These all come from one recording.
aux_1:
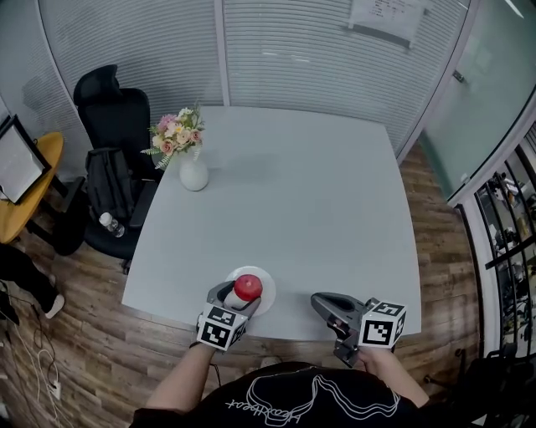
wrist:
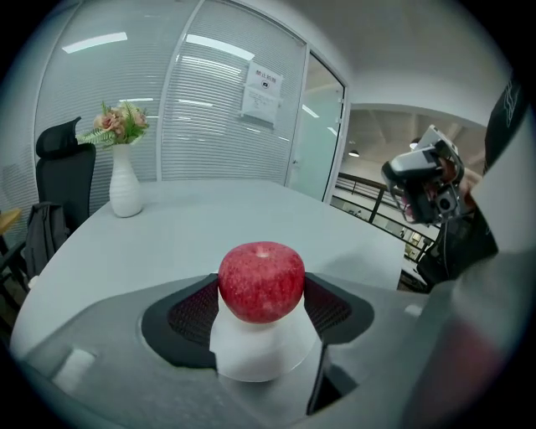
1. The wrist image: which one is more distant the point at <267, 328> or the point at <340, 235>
point at <340, 235>
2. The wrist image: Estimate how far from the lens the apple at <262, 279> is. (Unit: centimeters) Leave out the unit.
7.3
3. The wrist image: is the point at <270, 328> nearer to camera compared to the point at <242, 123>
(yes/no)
Yes.
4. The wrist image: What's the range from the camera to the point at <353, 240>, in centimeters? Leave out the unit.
32.2
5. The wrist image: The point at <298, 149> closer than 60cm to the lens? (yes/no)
No.
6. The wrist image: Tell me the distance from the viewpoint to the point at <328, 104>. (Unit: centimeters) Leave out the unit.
130.4
